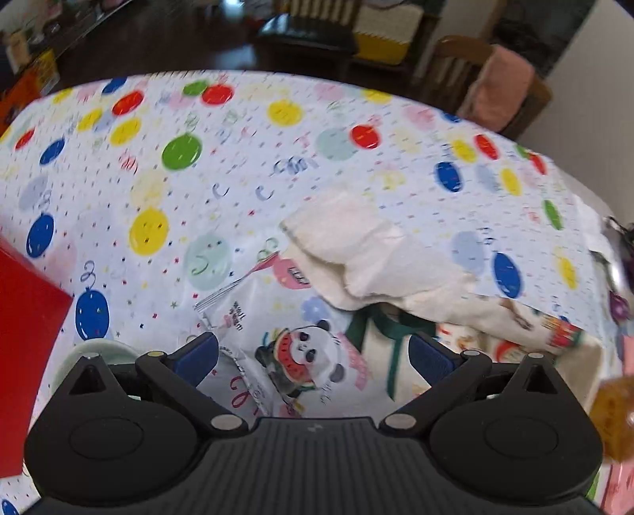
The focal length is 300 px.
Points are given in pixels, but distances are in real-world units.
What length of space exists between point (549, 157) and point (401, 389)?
2.971 ft

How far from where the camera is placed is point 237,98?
30.9 cm

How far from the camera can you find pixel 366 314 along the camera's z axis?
8.62 inches

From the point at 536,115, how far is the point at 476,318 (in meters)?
0.935

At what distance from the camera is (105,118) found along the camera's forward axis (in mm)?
276

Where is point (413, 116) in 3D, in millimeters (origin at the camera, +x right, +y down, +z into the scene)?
(131, -196, 343)

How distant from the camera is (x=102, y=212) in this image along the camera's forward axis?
22.9cm

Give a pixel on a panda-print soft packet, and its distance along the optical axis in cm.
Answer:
[285,349], 17.5 cm

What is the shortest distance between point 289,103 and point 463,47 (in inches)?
23.83

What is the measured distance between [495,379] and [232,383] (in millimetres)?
173

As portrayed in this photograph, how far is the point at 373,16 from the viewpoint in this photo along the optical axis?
1108 mm

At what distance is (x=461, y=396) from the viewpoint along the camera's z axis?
6.8cm

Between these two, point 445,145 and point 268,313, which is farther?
point 445,145

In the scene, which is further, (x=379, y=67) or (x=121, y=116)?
(x=379, y=67)

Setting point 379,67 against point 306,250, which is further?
point 379,67

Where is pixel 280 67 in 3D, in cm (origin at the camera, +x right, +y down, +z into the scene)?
(-19.0, -113.1, 143.2)

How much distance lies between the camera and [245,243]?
9.42 inches

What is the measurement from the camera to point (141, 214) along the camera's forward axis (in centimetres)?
23.5
